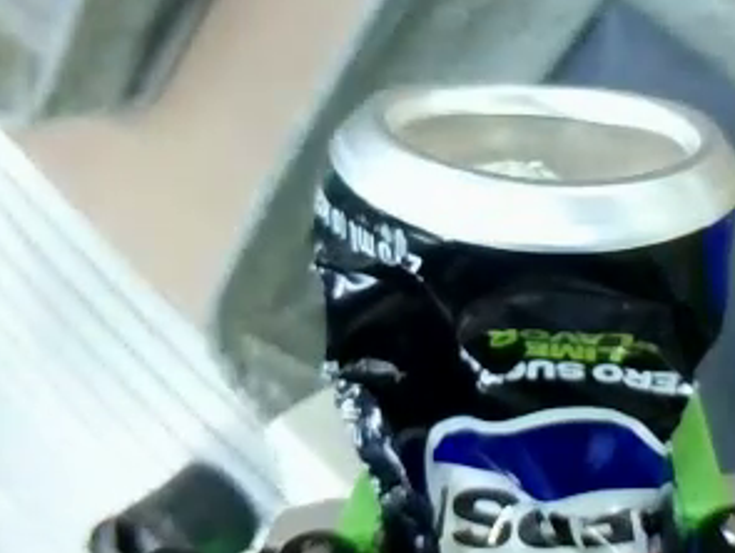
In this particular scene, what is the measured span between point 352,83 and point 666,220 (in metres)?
0.20

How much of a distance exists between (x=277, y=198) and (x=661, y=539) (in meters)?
0.22

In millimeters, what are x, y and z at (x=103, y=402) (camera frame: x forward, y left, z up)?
(697, 210, -99)

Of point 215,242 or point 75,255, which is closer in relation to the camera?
point 215,242

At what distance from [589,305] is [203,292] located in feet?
1.17

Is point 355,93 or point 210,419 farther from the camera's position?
point 210,419

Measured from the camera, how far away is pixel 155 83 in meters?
0.42

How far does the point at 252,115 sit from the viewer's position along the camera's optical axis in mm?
410

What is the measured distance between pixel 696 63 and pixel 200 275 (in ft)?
0.83

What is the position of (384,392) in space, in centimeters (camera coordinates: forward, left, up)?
(11.7, -0.2, -1.5)

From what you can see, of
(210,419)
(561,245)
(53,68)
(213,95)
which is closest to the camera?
(561,245)

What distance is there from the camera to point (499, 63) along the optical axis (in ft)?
1.08

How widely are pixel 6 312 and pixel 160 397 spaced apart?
0.17 metres

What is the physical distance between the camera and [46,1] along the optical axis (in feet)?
1.45

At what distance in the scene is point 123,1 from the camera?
0.35 meters

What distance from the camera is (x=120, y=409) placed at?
2.265 feet

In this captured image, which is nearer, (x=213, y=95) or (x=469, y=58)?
(x=469, y=58)

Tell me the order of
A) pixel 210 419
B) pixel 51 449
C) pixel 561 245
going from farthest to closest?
pixel 51 449
pixel 210 419
pixel 561 245

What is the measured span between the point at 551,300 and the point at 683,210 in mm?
20

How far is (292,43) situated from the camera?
392 mm

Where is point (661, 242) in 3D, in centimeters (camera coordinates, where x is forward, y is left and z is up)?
(10.3, -3.4, 0.4)

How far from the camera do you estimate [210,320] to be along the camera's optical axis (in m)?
0.34

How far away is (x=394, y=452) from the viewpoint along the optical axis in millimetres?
119
